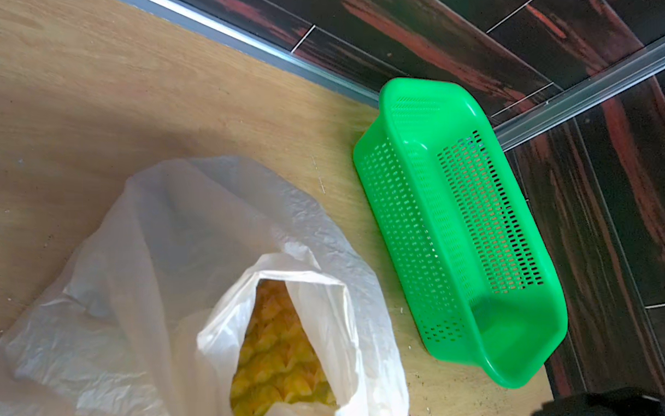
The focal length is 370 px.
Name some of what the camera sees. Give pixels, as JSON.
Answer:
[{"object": "yellow pineapple", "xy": [272, 356]}, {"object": "green mesh basket", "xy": [459, 232]}]

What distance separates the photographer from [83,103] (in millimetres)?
316

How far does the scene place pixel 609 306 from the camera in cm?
68.6

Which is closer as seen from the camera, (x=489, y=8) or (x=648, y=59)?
(x=489, y=8)

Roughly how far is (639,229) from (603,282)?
0.304 feet

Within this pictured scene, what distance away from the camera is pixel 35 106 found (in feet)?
0.94

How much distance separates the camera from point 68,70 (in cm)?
31.8

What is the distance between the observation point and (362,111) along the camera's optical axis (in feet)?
2.00

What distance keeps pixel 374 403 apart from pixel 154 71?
380mm

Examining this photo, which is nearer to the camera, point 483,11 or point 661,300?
point 483,11

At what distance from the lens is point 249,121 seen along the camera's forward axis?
0.45 metres

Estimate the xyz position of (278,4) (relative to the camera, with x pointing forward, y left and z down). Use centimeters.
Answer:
(47.4, 7.1, -23.2)

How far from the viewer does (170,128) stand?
36.8 centimetres

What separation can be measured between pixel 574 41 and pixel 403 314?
0.47 metres

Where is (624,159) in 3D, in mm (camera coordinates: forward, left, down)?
(711, -470, -69)

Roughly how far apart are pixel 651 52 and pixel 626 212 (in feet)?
0.77

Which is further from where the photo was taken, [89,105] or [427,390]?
[427,390]

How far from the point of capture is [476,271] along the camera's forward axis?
0.65 meters
